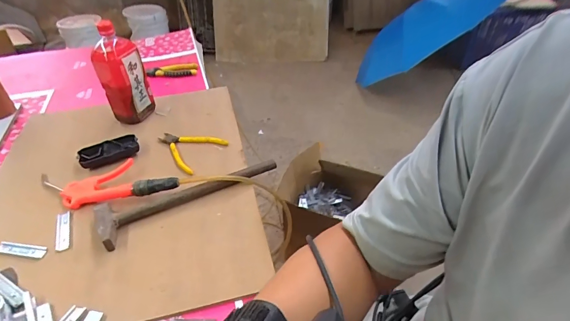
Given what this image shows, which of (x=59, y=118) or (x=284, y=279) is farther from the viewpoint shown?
(x=59, y=118)

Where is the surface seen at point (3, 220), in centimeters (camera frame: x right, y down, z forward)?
(-46.9, 10.0, 56.0)

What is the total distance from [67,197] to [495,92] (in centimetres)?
62.7

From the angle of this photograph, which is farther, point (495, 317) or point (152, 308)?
point (152, 308)

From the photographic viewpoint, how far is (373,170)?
161.2 cm

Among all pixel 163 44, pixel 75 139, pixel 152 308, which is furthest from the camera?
pixel 163 44

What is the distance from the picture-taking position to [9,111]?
30.06 inches

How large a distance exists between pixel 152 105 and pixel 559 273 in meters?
0.744

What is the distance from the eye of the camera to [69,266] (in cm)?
48.5

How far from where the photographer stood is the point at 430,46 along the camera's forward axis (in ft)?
5.143

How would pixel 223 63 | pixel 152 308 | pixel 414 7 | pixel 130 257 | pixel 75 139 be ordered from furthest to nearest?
pixel 223 63 → pixel 414 7 → pixel 75 139 → pixel 130 257 → pixel 152 308

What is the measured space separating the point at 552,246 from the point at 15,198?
753mm

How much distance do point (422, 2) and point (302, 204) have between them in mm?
1220

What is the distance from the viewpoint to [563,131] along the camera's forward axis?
0.215m

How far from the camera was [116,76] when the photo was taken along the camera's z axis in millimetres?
663

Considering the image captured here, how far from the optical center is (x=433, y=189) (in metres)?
0.289

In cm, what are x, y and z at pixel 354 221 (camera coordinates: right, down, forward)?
(7.3, 6.4, 35.1)

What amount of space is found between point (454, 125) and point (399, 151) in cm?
135.9

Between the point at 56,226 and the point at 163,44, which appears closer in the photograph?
the point at 56,226

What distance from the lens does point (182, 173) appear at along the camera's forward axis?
63.8 centimetres

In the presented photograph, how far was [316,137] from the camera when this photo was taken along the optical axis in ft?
5.744

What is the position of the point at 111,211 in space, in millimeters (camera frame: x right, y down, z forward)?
(-277, 81, 534)

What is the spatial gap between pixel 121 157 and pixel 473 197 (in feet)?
1.967
